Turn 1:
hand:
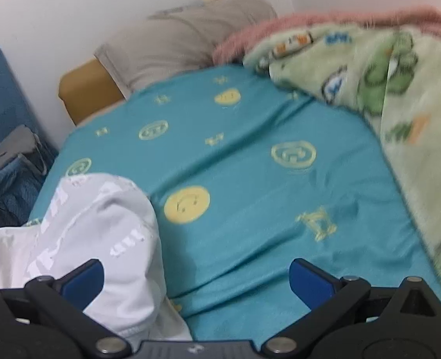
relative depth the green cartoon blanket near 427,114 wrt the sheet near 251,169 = -160 mm
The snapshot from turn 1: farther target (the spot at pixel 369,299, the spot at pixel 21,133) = The spot at pixel 21,133
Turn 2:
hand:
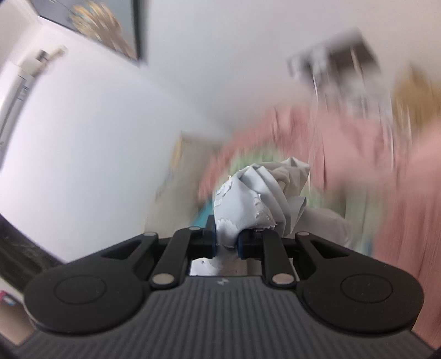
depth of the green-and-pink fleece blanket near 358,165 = 283 mm
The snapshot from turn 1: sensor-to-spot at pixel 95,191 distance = 316 mm
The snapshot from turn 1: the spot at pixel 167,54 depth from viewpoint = 933 mm
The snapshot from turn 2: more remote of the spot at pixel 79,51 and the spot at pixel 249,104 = The spot at pixel 79,51
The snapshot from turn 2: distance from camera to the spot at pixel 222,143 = 1462 mm
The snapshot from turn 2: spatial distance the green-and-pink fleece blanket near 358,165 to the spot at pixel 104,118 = 1407 mm
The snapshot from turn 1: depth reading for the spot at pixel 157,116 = 727 mm
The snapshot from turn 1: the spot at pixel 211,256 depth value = 318 mm
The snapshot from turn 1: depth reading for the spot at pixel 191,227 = 368 mm
